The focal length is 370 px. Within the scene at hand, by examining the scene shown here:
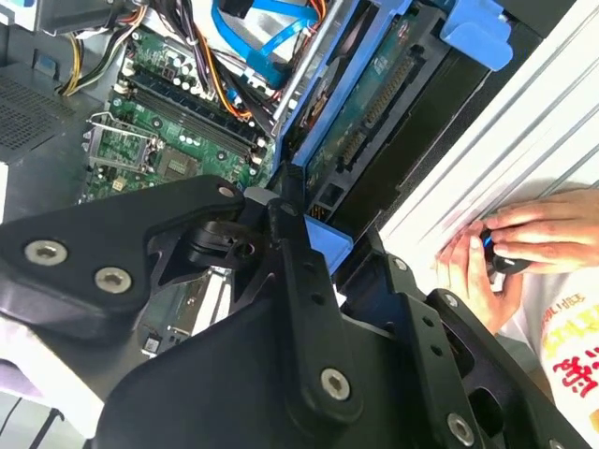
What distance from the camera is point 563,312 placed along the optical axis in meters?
0.616

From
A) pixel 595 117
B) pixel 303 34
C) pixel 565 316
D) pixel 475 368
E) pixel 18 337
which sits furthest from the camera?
pixel 565 316

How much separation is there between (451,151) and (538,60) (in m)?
0.117

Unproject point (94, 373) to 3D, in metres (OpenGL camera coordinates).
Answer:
(-0.033, -0.025, -0.060)

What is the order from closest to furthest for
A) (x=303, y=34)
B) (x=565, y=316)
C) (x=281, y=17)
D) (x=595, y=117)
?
1. (x=303, y=34)
2. (x=281, y=17)
3. (x=595, y=117)
4. (x=565, y=316)

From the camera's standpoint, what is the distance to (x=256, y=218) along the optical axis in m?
0.118

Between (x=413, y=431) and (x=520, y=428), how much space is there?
0.032 m

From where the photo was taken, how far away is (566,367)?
0.587 m

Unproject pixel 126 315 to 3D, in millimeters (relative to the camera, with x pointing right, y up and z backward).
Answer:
(-29, -16, -63)

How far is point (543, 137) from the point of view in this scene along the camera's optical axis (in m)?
0.406

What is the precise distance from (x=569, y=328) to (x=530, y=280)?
0.321 feet

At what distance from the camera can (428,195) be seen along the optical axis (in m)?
0.454

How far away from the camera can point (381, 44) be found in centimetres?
12.2

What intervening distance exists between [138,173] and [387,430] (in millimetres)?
426

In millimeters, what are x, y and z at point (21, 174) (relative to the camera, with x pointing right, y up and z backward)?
(-222, 39, -296)

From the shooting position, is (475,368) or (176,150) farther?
(176,150)

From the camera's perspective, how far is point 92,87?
385 mm

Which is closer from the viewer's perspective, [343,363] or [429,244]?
[343,363]

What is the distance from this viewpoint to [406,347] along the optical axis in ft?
0.276

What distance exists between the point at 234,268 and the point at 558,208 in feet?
1.367

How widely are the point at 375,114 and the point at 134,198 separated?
7.5 cm

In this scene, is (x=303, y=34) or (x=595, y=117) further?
(x=595, y=117)

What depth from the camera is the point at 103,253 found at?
69 millimetres
